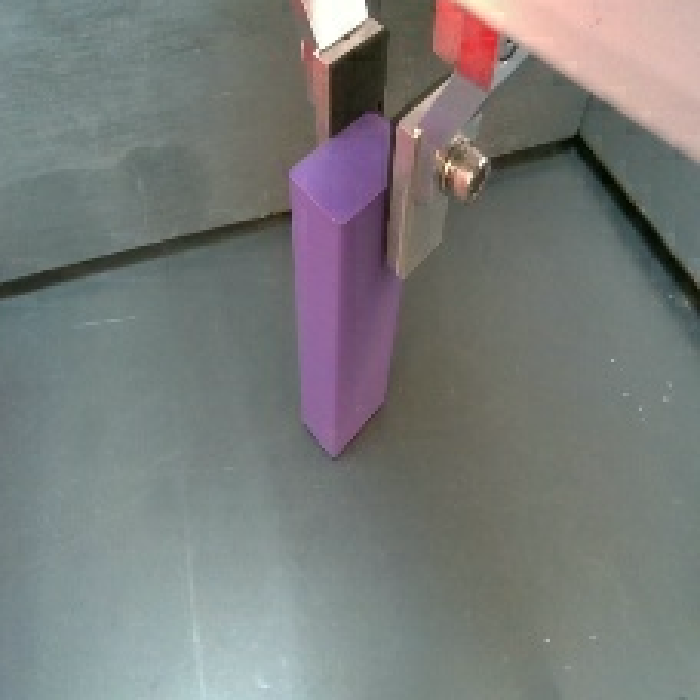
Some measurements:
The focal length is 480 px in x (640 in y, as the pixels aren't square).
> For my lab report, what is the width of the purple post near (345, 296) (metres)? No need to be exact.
Probably around 0.04 metres.
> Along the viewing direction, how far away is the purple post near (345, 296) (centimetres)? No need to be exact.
The depth is 14 centimetres.
